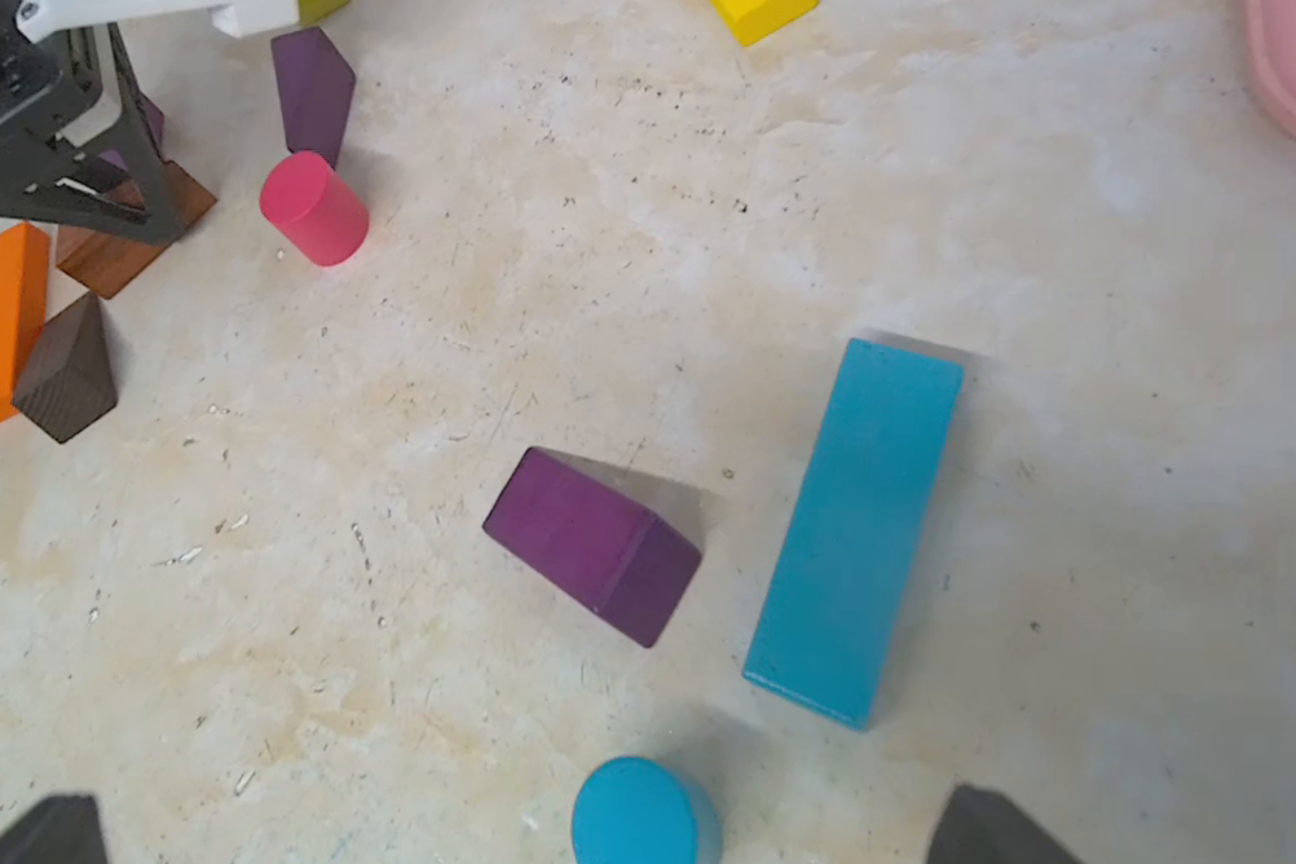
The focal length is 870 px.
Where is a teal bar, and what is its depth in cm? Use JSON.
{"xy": [821, 638], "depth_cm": 21.1}
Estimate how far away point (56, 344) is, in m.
0.357
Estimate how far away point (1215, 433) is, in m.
0.208
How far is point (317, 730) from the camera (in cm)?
26.3
